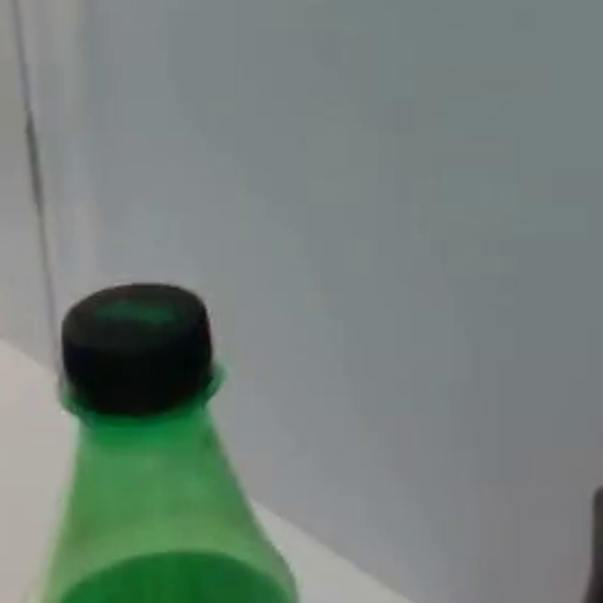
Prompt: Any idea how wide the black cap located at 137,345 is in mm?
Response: 29 millimetres wide.

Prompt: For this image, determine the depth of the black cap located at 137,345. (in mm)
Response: The depth is 268 millimetres.

